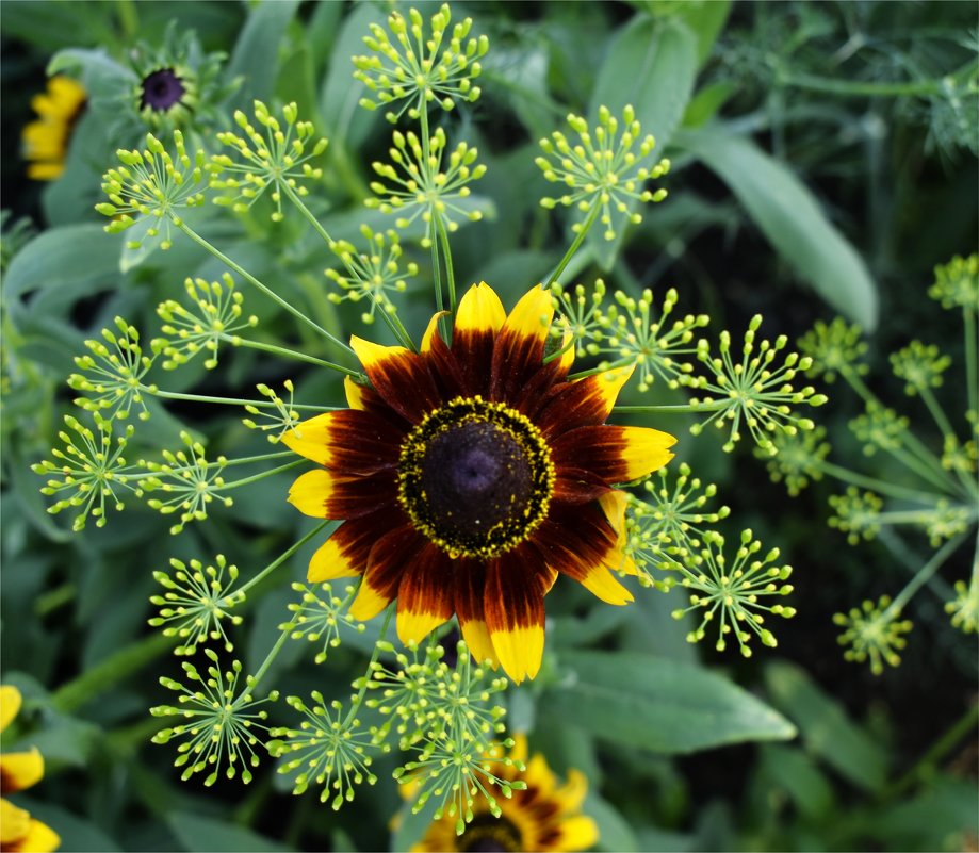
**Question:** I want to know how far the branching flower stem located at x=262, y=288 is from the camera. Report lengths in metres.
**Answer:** Roughly 0.324 metres.

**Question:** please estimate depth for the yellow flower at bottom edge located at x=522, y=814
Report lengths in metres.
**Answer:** Roughly 0.453 metres.

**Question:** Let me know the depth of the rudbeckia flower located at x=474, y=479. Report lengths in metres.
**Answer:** Roughly 0.337 metres.

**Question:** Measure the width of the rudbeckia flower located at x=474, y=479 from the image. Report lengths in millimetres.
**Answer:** Roughly 74 millimetres.

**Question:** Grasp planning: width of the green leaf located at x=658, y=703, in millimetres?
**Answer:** Roughly 24 millimetres.

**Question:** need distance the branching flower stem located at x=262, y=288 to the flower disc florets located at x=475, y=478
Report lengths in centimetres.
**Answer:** Roughly 5.7 centimetres.

